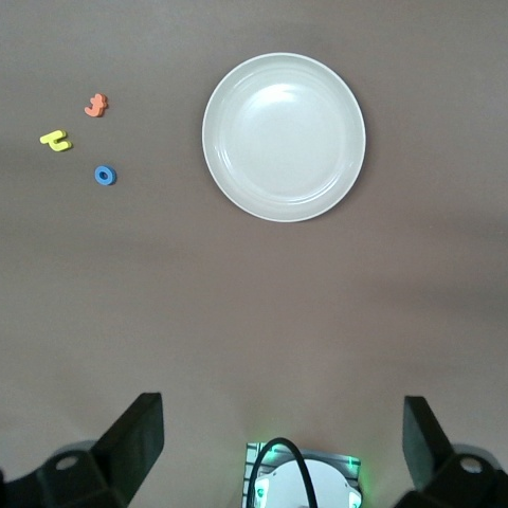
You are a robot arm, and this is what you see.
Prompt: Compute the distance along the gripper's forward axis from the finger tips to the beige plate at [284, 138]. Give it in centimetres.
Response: 37.0 centimetres or so.

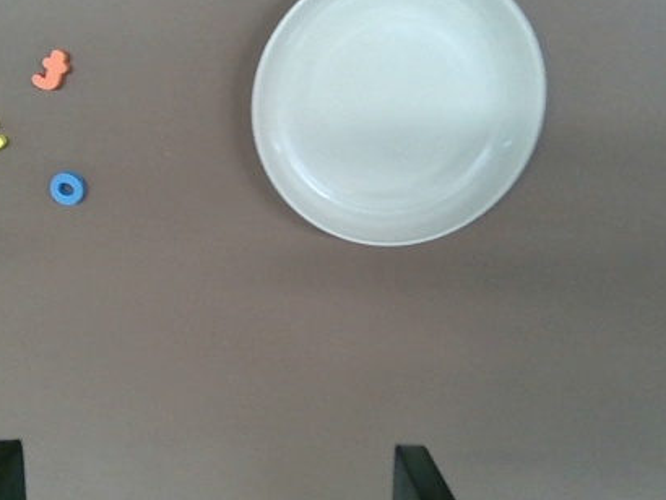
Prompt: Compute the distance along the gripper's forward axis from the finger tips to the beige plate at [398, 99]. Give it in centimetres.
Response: 29.9 centimetres or so.

